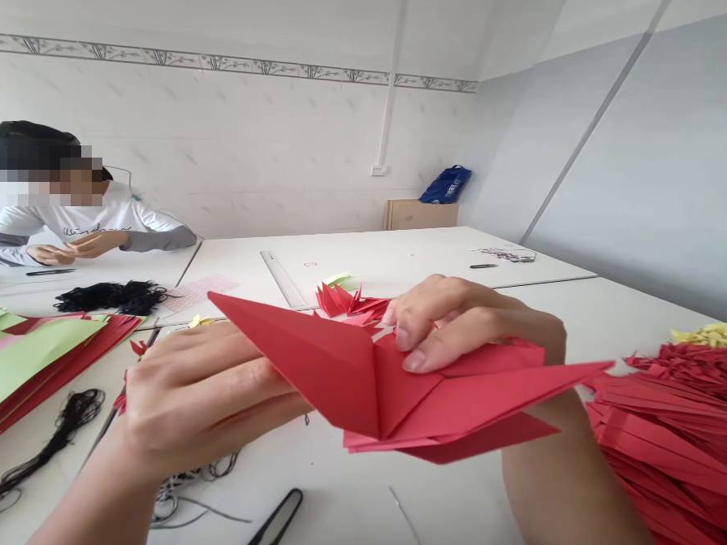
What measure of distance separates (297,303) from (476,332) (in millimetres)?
526

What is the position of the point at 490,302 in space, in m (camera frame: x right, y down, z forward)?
(0.062, 0.020, 0.138)

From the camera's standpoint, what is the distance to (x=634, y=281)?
133.5 cm

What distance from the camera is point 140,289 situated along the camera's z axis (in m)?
0.55

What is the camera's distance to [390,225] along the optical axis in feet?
7.52

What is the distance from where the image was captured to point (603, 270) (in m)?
1.45

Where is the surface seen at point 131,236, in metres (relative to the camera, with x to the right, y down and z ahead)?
(-0.685, -0.141, 0.676)

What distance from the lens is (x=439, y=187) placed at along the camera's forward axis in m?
2.19

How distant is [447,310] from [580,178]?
169.9cm

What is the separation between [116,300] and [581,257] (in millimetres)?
1973

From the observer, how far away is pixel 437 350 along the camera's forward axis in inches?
4.56

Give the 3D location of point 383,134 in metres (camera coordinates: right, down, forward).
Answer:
(0.132, -1.282, 1.794)

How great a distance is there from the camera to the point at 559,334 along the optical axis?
0.14 m

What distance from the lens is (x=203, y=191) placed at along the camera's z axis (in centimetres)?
171.0

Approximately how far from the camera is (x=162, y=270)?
2.314 feet

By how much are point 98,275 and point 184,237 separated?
0.29 m

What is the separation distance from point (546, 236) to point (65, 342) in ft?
6.63
